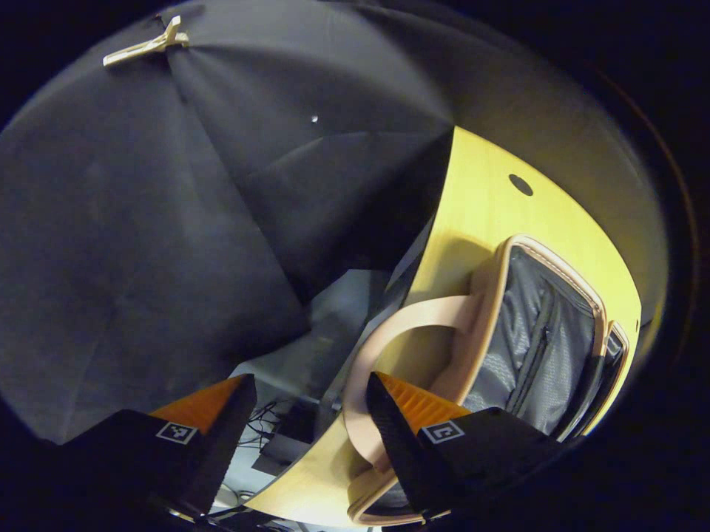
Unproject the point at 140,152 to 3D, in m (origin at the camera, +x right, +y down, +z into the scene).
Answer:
(-0.222, -0.146, 0.148)

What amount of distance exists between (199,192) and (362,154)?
0.29m

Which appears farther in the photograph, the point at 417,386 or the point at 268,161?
the point at 268,161

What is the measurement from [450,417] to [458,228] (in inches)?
8.71

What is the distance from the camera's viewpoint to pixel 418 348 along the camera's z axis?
179 millimetres

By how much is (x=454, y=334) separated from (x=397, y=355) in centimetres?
5.3

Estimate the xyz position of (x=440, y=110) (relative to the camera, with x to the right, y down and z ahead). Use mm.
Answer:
(179, -332, 339)

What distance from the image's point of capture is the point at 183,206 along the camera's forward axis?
238mm

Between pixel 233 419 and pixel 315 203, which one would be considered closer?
pixel 233 419

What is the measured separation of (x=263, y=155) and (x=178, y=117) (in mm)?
149

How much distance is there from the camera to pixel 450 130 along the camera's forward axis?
0.39 m

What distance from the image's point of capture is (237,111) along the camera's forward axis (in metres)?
0.21

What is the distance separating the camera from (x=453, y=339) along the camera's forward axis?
0.589 feet

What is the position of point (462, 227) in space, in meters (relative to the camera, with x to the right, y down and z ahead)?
(0.124, -0.049, 0.251)

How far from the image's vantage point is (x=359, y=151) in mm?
395

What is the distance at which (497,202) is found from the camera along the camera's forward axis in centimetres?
28.4

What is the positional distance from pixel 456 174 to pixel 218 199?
33.2cm

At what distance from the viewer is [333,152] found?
1.213 ft

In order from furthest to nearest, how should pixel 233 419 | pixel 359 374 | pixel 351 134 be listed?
pixel 351 134
pixel 359 374
pixel 233 419

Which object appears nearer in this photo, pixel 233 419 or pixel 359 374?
pixel 233 419

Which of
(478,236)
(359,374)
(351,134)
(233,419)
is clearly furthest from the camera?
(351,134)

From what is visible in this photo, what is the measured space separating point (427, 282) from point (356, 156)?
12.29 inches

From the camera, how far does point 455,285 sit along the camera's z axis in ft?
0.71
